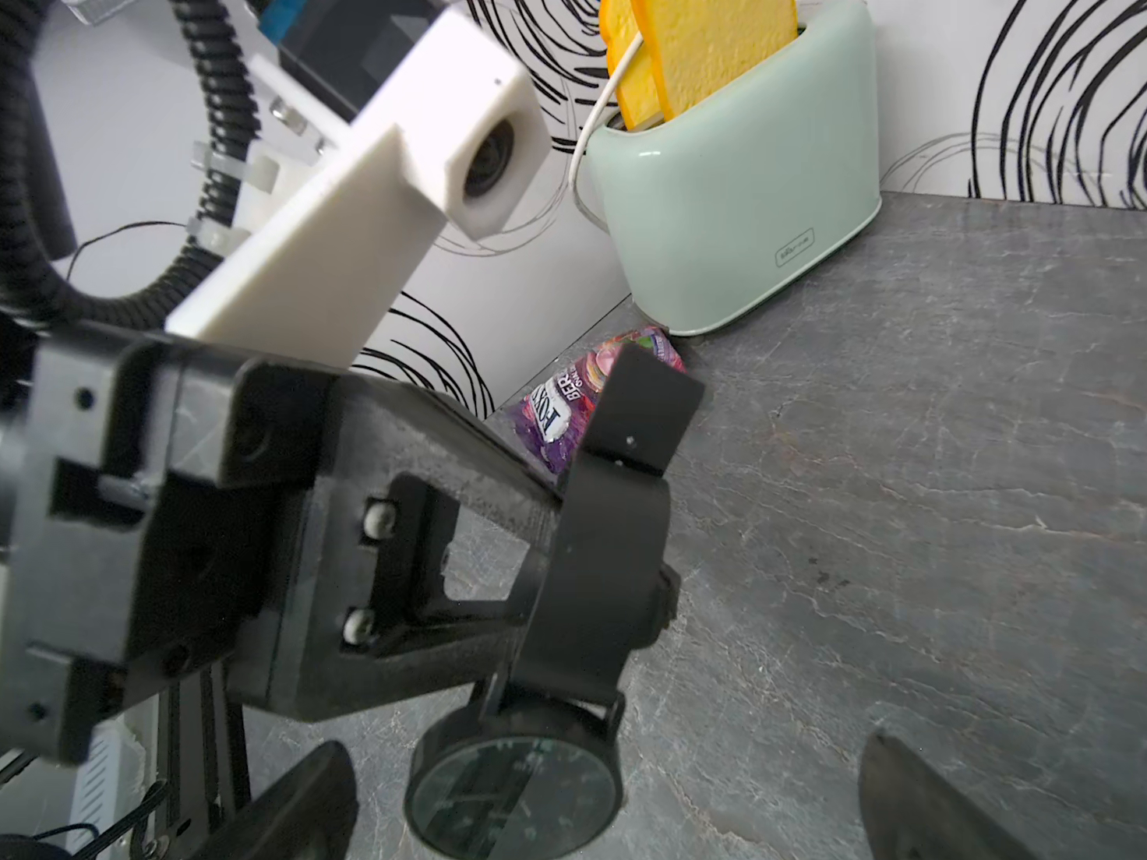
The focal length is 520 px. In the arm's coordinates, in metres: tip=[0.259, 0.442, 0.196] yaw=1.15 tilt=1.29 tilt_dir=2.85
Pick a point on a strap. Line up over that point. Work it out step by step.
Strap: at (603, 558)
Going straight down, the gripper lands at: (613, 763)
Error right in the image ≈ 0.009 m
Error up in the image ≈ 0.024 m
Image right, in the arm's axes = (cos(yaw), sin(yaw)) = (cos(1.15), sin(1.15)) = (0.408, 0.913)
Image up, in the arm's axes = (-sin(yaw), cos(yaw)) = (-0.913, 0.408)
Move = error right * image right + error up * image up = 0.009 * (0.408, 0.913) + 0.024 * (-0.913, 0.408) = (-0.018, 0.018) m
Goal = tip + move = (0.259, 0.442) + (-0.018, 0.018) = (0.241, 0.460) m
Length of the move = sqrt((-0.018)^2 + 0.018^2) = 0.025 m
Lined up before the move (within 0.02 m)? 0.025 >= 0.02, so no
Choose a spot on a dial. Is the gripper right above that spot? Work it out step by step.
Dial: at (513, 797)
Going straight down, the gripper lands at: (613, 763)
Error right in the image ≈ -0.019 m
Error up in the image ≈ -0.004 m
Image right, in the arm's axes = (cos(yaw), sin(yaw)) = (cos(1.15), sin(1.15)) = (0.408, 0.913)
Image up, in the arm's axes = (-sin(yaw), cos(yaw)) = (-0.913, 0.408)
Move = error right * image right + error up * image up = -0.019 * (0.408, 0.913) + (-0.004) * (-0.913, 0.408) = (-0.004, -0.019) m
Goal = tip + move = (0.259, 0.442) + (-0.004, -0.019) = (0.255, 0.423) m
Length of the move = sqrt((-0.004)^2 + (-0.019)^2) = 0.019 m
Lined up (within 0.02 m)? 0.019 < 0.02, so yes
